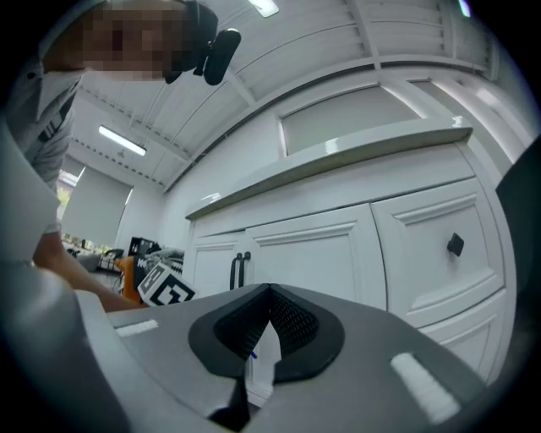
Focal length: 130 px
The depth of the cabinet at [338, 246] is 20.9 centimeters.
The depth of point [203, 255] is 40.6 centimeters.
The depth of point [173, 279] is 15.5 centimeters.
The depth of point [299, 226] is 25.8 centimeters.
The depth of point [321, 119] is 121.5 centimeters.
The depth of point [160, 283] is 13.8 centimeters.
